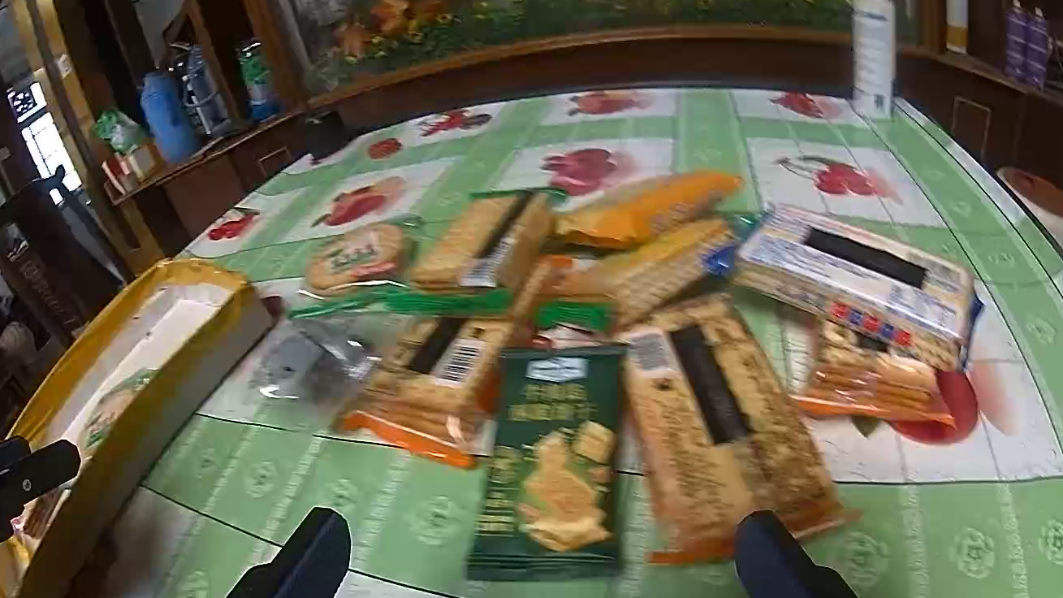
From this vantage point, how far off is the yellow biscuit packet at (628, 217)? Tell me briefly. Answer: Maybe 23.2cm.
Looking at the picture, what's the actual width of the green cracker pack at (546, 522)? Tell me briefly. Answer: Maybe 4.3cm.
